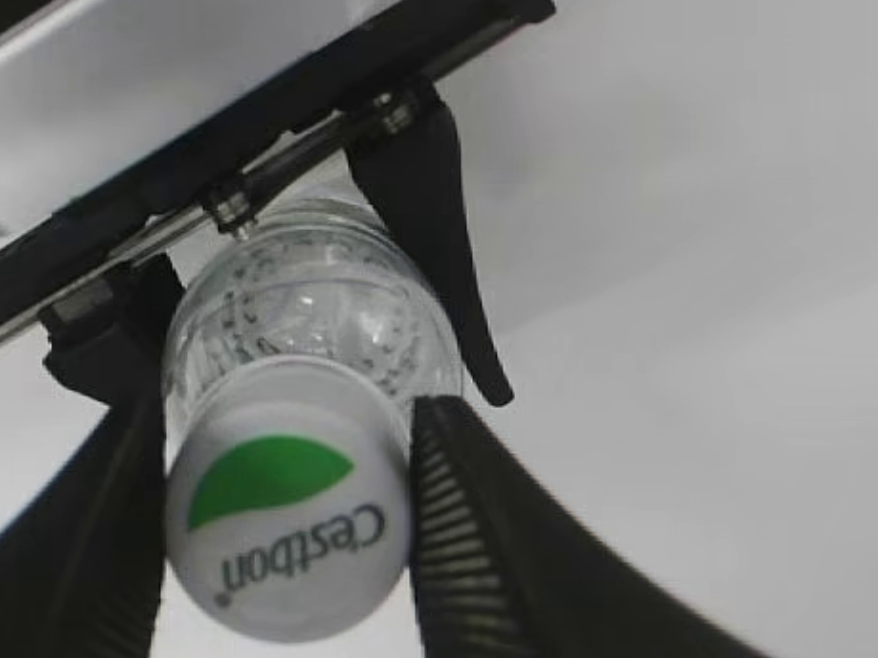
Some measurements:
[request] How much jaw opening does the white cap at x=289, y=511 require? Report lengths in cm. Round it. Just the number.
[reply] 3
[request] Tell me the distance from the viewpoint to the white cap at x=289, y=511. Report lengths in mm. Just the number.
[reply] 106
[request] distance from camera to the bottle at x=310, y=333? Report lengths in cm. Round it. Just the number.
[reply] 16
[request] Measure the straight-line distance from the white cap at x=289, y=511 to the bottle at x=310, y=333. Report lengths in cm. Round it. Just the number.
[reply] 6
